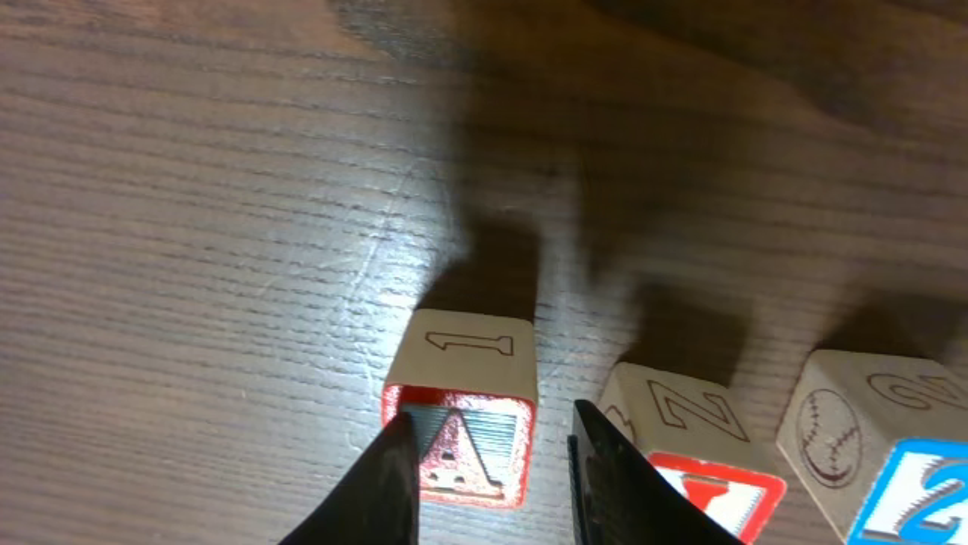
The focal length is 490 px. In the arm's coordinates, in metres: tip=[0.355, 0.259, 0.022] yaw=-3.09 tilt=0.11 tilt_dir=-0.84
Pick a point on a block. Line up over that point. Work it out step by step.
Block: at (462, 379)
Where the gripper would land: (478, 448)
Gap right in the image ≈ -0.003 m
Gap up in the image ≈ 0.013 m
Image right, in the arm's axes = (cos(yaw), sin(yaw)) = (cos(-3.09), sin(-3.09)) = (-0.999, -0.052)
Image up, in the arm's axes = (-sin(yaw), cos(yaw)) = (0.052, -0.999)
Move = gap right · image right + gap up · image up = -0.003 · (-0.999, -0.052) + 0.013 · (0.052, -0.999) = (0.004, -0.013) m
Target = tip + move = (0.355, 0.259) + (0.004, -0.013) = (0.359, 0.246) m
Length of the move = √(0.004² + (-0.013)²) = 0.014 m
Lined up already (within 0.02 m)? 0.014 < 0.02, so yes
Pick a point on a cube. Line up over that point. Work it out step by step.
Cube: at (670, 409)
Where the gripper would land: (478, 448)
Gap right in the image ≈ 0.041 m
Gap up in the image ≈ 0.000 m
Image right, in the arm's axes = (cos(yaw), sin(yaw)) = (cos(-3.09), sin(-3.09)) = (-0.999, -0.052)
Image up, in the arm's axes = (-sin(yaw), cos(yaw)) = (0.052, -0.999)
Move = gap right · image right + gap up · image up = 0.041 · (-0.999, -0.052) + 0.000 · (0.052, -0.999) = (-0.041, -0.002) m
Target = tip + move = (0.355, 0.259) + (-0.041, -0.002) = (0.314, 0.257) m
Length of the move = √((-0.041)² + (-0.002)²) = 0.041 m
Lined up already (within 0.02 m)? 0.041 ≥ 0.02, so no
